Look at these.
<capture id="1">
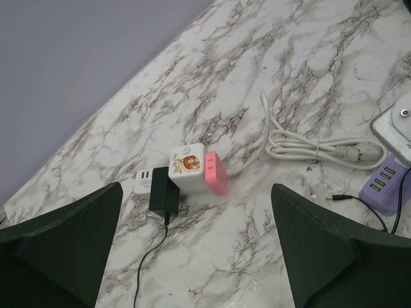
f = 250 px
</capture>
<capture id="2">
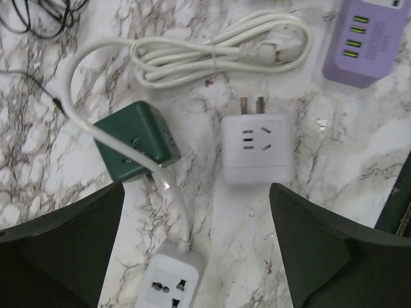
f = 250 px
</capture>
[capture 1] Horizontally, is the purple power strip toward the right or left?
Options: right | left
right
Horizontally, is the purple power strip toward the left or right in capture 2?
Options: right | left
right
